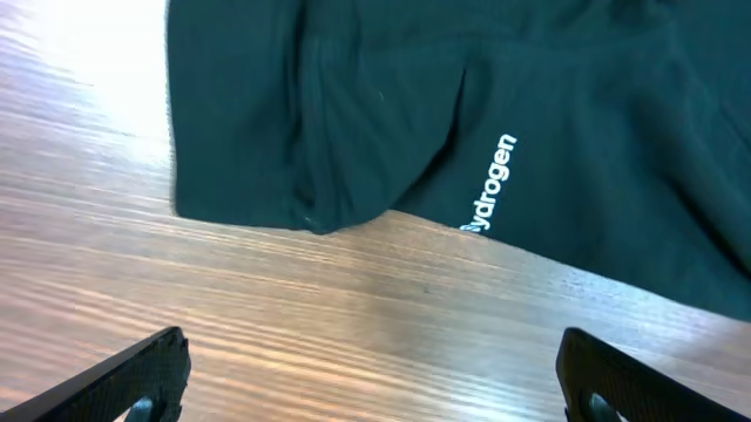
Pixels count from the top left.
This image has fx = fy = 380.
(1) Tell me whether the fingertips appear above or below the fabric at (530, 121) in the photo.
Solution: Below.
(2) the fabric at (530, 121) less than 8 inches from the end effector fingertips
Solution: Yes.
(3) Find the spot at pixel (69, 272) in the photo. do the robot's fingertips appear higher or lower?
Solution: Lower.
